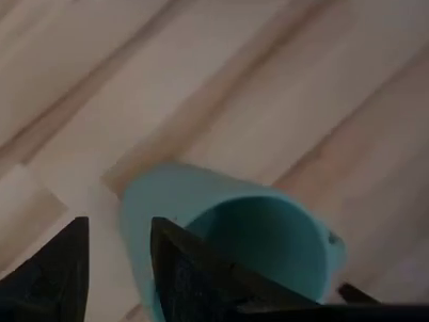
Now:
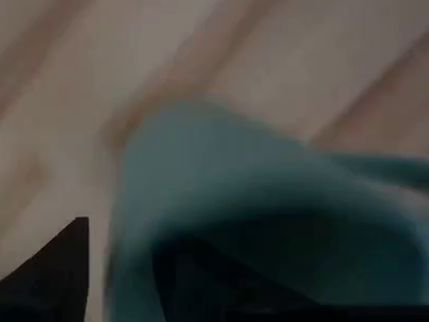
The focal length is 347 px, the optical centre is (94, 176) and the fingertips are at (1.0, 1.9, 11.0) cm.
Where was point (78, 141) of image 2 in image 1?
[88, 186]
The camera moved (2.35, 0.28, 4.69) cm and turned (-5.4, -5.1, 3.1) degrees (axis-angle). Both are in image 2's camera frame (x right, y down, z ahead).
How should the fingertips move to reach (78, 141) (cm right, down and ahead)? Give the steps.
Same point in image 1: (88, 186)
Lens distortion: small
Without the rotation = (88, 186) rotated by (5.4, 5.1, -3.1) degrees = (119, 153)
Parallax in x = 119 - 78 = 41 px
Pixels from centre = 119 - 94 = 25 px
Depth = (focal length * move right - pixels from centre * move ahead) / parallax = (347 * 2.35 - 25 * 4.69) / 41 = (815.45 - 117.25) / 41 = 698.2 / 41 = 17.0 cm
Right of the camera = (x - centre x) * depth / focal length = (78 - 94) * 17.0 / 347 = -0.8 cm
Down from the camera = (y - centre y) * depth / focal length = (141 - 176) * 17.0 / 347 = -1.7 cm
From the fingertips = (right, down, depth) - fingertips = (-0.8, -1.7, 17.0) - (1.0, 1.9, 11.0) = (-1.8, -3.6, 6.0) cm
If I closed now, would that point be between the fingertips? no
